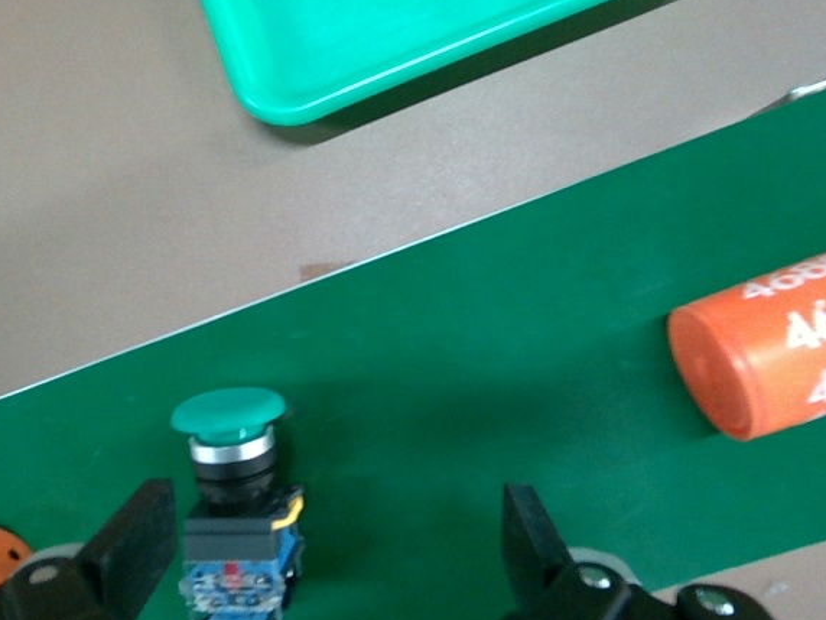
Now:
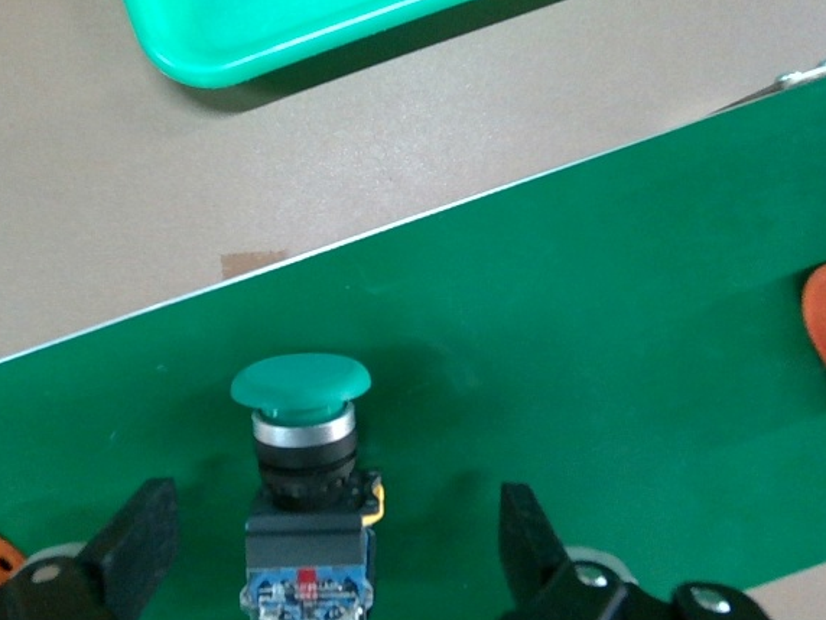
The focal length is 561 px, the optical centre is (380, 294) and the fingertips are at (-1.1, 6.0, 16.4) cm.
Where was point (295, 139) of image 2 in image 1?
[361, 165]
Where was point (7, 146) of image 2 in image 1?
[126, 181]
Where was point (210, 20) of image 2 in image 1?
[288, 70]
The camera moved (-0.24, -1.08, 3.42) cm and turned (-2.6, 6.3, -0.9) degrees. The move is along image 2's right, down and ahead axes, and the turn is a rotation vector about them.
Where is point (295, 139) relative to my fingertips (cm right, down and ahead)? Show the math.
In image 1: (361, 165)
Lens distortion: small
Corrected for the turn = (361, 165) rotated by (2.6, -6.3, 0.9) degrees = (300, 136)
Parallax in x = 300 - 295 = 5 px, too small to triangulate
Estimated depth ≈ 24.0 cm
Right of the camera = (x - centre x) · depth / focal length = (295 - 380) · 24.0 / 561 = -3.6 cm
Down from the camera = (y - centre y) · depth / focal length = (139 - 294) · 24.0 / 561 = -6.6 cm
From the fingertips = (right, down, depth) - fingertips = (-3.6, -6.6, 24.0) - (-1.1, 6.0, 16.4) = (-2.5, -12.6, 7.6) cm
Between the fingers? no
